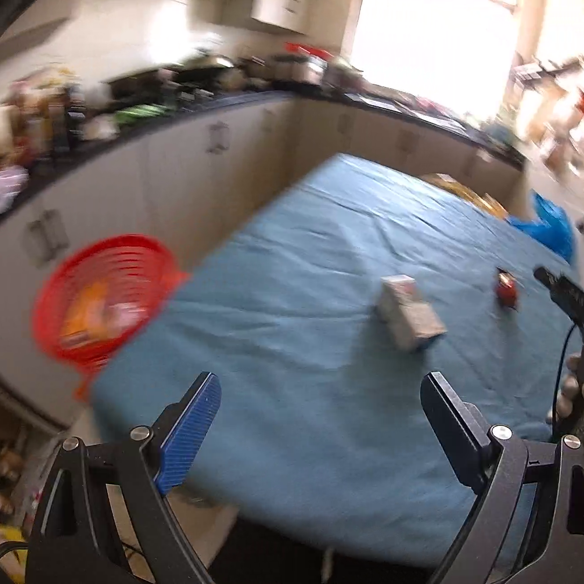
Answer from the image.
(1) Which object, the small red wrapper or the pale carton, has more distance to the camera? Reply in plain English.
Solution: The small red wrapper, it's more distant.
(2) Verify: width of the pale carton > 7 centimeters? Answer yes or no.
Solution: no
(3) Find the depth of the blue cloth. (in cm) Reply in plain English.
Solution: That's 24.1 centimeters.
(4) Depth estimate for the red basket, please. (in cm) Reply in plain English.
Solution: Approximately 28.8 centimeters.
